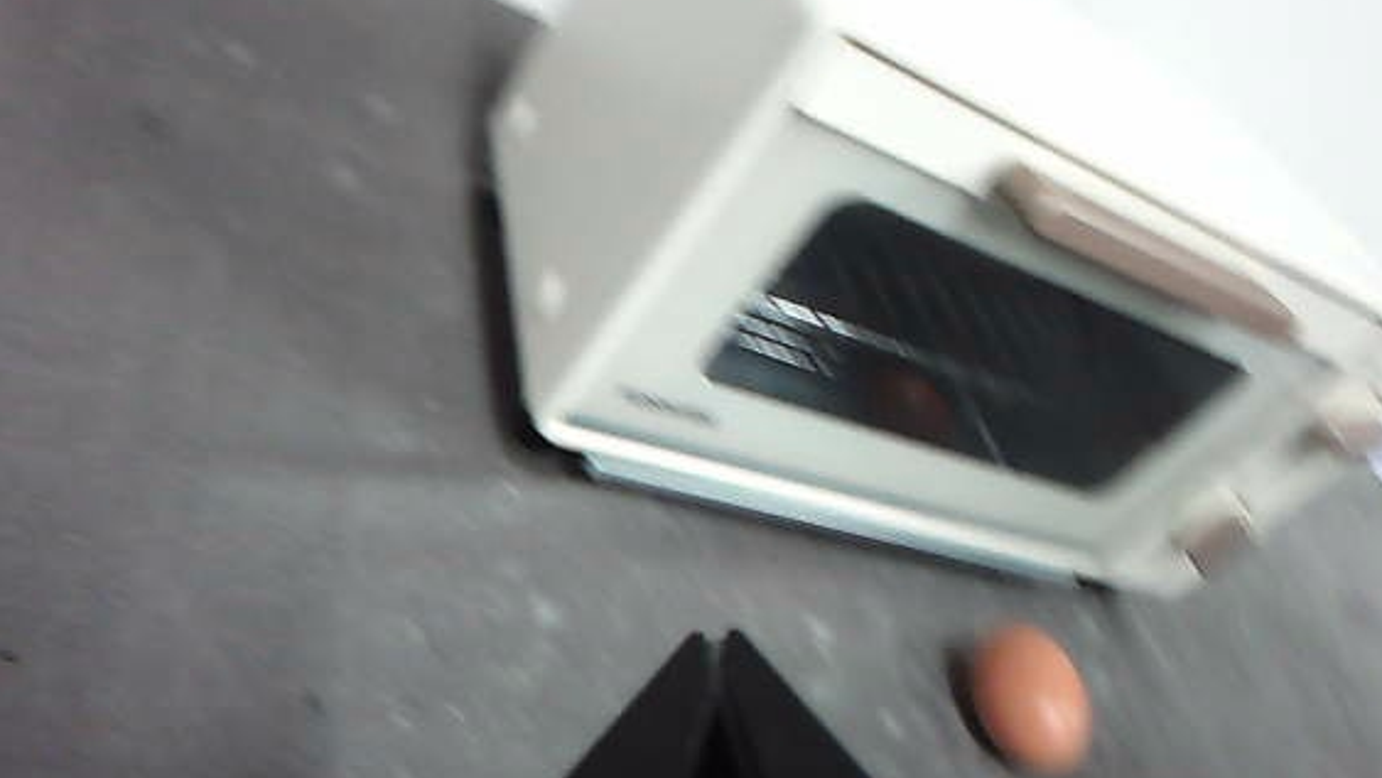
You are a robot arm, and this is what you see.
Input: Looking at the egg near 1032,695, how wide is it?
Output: 4.5 cm
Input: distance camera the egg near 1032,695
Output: 44.1 cm
